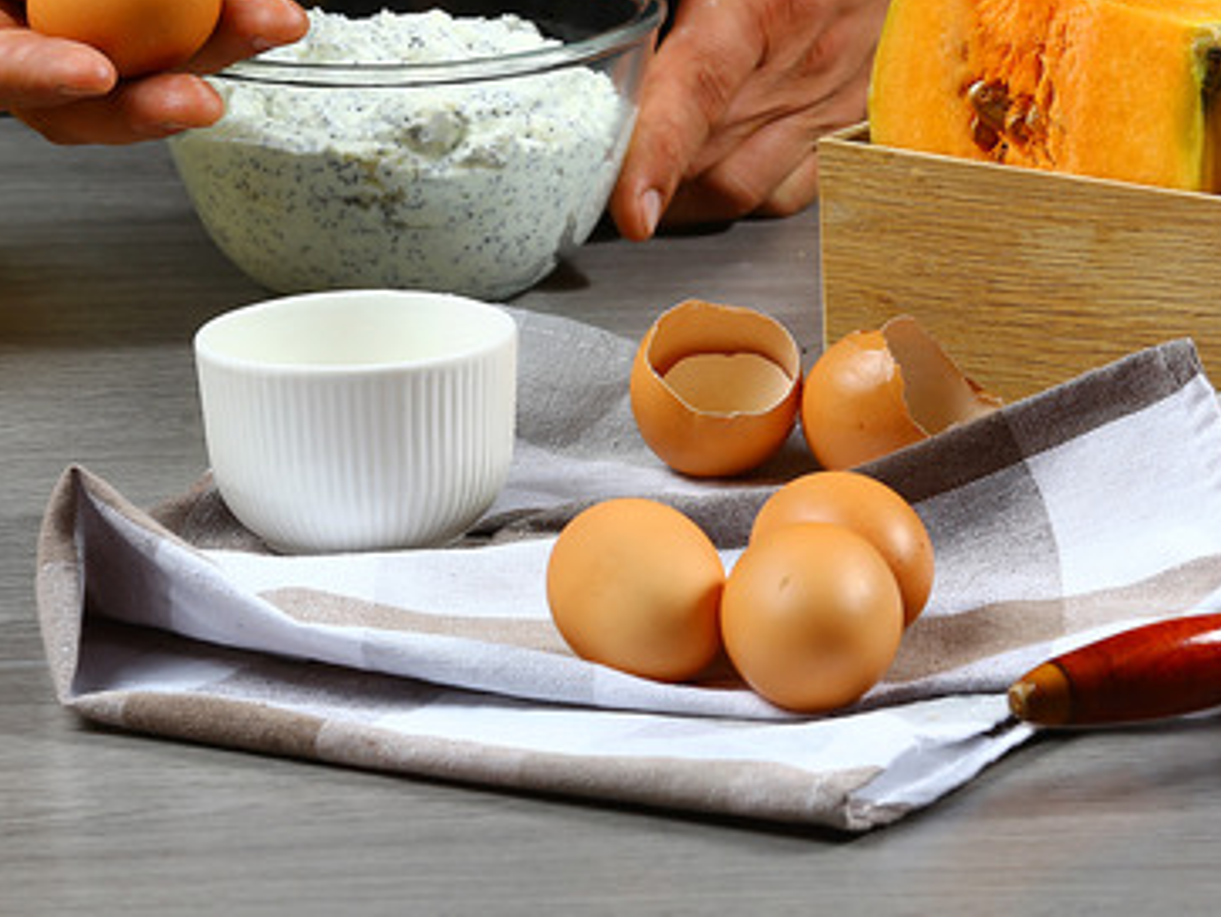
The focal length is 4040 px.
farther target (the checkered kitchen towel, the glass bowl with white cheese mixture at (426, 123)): glass bowl with white cheese mixture
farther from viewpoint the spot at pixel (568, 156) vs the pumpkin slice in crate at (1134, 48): spot at pixel (568, 156)
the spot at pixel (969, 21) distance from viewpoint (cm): 116
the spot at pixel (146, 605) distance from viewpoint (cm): 104
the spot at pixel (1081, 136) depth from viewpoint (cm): 113
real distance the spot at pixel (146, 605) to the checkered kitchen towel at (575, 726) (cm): 12
